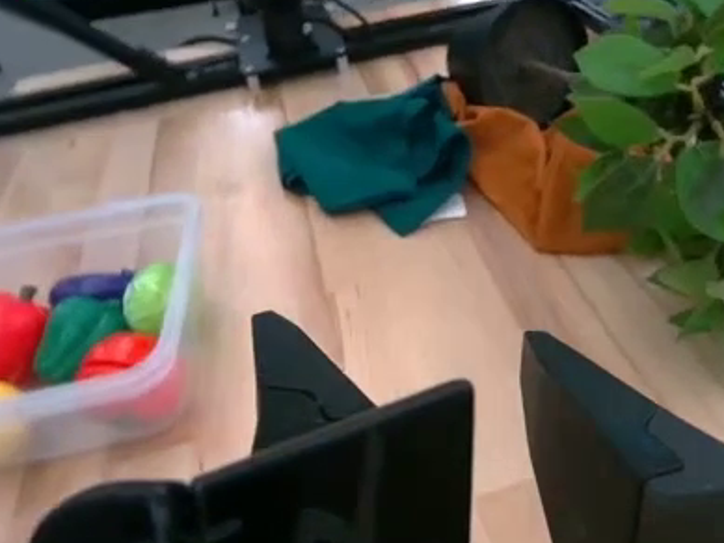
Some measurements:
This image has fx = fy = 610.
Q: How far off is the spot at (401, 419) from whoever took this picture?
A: 0.064 metres.
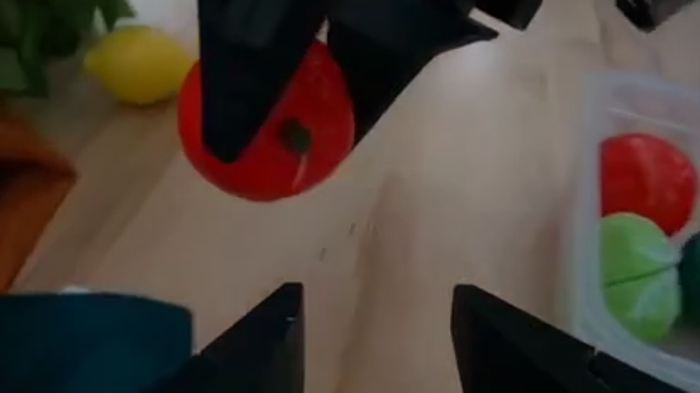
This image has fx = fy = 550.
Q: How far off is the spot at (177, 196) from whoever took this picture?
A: 0.268 metres.
